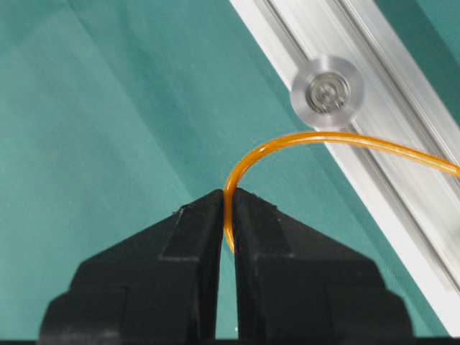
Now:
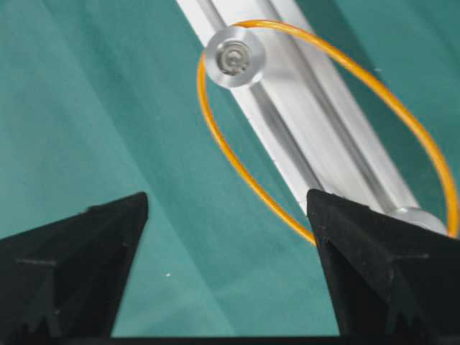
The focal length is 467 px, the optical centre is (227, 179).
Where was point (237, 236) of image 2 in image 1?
hidden
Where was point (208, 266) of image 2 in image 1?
hidden
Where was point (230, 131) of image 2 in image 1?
[304, 165]
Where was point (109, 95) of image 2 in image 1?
[162, 126]
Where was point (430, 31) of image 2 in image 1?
out of view
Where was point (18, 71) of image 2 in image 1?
[57, 102]
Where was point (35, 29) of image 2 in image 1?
[74, 55]
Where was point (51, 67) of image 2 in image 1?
[94, 97]
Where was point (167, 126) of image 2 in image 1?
[230, 161]
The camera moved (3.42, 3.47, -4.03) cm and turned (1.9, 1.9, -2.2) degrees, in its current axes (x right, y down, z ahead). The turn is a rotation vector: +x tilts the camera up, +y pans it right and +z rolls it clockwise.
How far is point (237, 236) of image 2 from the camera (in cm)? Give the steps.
In image 1: hidden, so can't triangulate
Estimated depth: about 32.1 cm
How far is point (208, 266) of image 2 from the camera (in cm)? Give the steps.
In image 1: hidden, so can't triangulate
Estimated depth: about 32.7 cm
